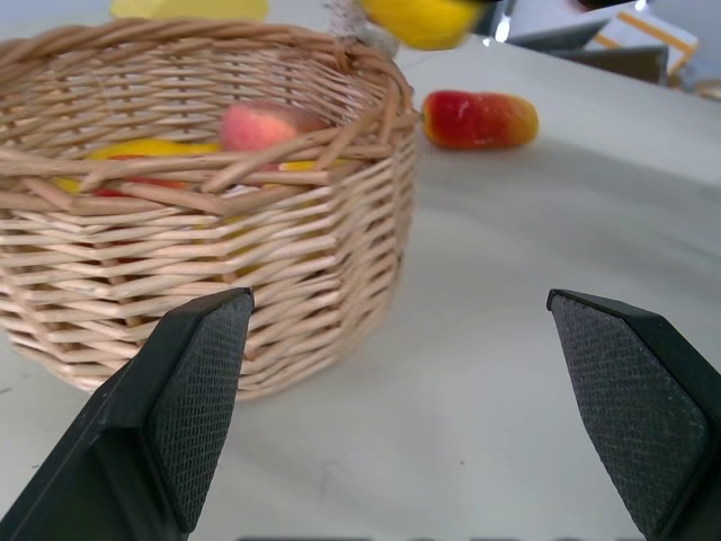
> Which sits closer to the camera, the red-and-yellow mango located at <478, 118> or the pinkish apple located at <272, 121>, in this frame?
The pinkish apple is the nearer one.
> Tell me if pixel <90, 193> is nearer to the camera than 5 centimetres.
no
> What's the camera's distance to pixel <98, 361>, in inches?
The camera is 6 inches from pixel <98, 361>.
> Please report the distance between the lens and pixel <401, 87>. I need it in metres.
Pixel <401, 87> sits about 0.19 metres away.
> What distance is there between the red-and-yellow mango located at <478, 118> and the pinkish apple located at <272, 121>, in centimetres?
My estimate is 19 centimetres.
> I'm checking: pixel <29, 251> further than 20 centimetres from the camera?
no
